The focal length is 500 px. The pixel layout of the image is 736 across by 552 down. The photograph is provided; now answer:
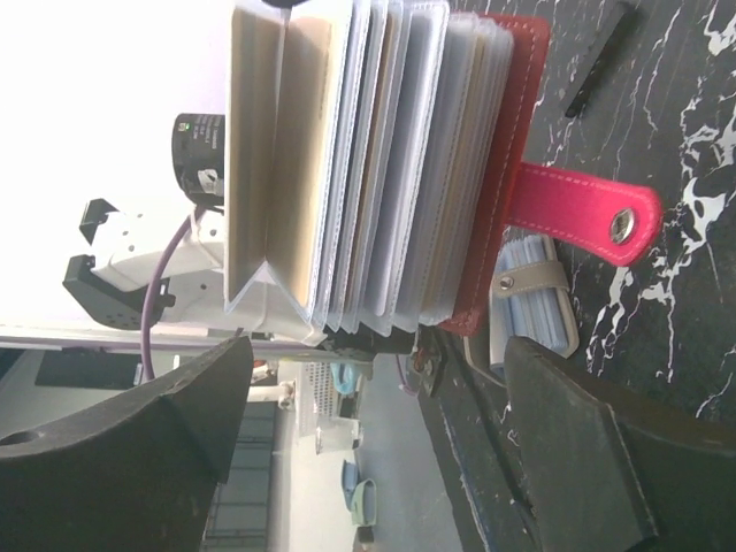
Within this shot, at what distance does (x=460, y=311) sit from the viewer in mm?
170

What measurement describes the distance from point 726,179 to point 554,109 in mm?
185

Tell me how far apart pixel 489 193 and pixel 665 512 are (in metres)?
0.111

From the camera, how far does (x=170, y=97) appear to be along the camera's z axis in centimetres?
78.4

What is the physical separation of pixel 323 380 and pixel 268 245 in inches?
42.54

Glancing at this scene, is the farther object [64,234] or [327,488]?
[327,488]

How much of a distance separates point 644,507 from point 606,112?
1.024ft

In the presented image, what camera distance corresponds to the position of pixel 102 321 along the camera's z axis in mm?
528

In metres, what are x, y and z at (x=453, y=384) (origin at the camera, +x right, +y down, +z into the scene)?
(0.099, 0.125, 0.568)

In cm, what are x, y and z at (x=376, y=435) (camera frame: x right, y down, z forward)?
(1.7, 30.6, 95.4)

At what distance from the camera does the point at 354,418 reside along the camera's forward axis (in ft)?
3.955

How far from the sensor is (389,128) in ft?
0.449

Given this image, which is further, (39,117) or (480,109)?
(39,117)

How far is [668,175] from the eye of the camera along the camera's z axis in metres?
0.264

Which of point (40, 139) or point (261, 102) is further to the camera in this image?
point (40, 139)

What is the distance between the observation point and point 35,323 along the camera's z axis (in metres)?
0.909

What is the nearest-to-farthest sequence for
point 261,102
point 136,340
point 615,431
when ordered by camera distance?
1. point 615,431
2. point 261,102
3. point 136,340

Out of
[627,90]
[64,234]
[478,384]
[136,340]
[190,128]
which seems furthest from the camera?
[136,340]

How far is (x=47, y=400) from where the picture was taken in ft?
10.261

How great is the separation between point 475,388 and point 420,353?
0.584 ft

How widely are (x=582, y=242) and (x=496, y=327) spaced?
242 mm

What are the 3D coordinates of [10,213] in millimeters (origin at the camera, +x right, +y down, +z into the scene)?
(-580, -102, 823)

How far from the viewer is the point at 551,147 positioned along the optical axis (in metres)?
0.389
